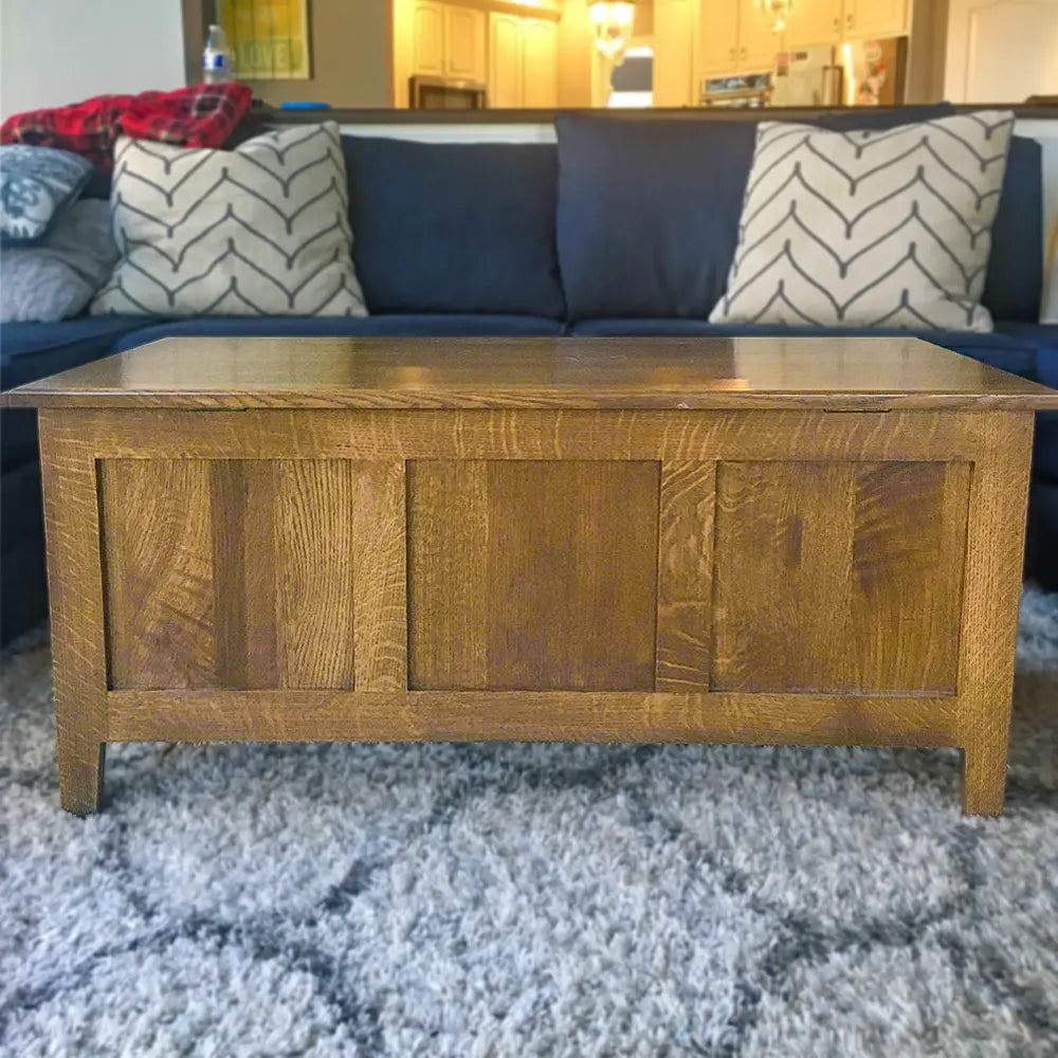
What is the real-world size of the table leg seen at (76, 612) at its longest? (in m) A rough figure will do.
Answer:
0.4 meters
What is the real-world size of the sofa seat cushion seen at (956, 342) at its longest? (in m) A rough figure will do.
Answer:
0.7 meters
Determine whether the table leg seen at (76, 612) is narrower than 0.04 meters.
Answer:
No
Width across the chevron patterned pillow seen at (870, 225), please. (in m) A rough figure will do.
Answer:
0.5 meters
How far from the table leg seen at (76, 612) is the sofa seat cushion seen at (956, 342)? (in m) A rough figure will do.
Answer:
1.5 meters
